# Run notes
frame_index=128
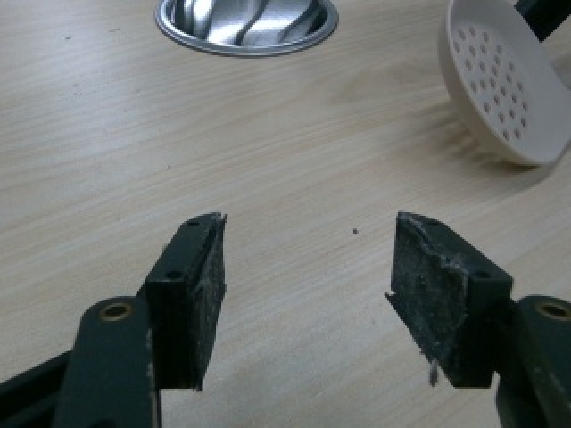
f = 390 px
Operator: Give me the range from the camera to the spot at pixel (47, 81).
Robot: 25.2 cm
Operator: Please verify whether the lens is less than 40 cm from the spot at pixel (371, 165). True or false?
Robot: True
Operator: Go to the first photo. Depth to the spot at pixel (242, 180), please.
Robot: 20.8 cm
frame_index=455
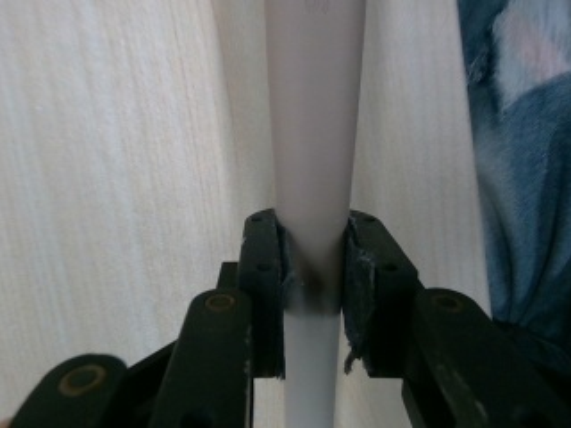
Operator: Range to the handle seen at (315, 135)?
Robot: 7.9 cm
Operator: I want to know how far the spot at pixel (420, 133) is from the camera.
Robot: 12.3 cm
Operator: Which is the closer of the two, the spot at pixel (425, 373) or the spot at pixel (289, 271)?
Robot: The spot at pixel (425, 373)
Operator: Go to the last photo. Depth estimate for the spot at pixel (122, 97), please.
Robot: 12.0 cm
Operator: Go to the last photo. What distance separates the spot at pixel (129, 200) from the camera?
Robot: 12.5 cm
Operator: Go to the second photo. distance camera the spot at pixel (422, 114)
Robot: 12.2 cm
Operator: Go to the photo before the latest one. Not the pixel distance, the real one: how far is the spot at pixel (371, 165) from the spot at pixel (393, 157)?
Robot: 1.5 cm
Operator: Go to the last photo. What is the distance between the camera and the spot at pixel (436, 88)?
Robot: 12.1 cm
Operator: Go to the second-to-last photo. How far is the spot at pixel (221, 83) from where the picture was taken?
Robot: 26.5 cm
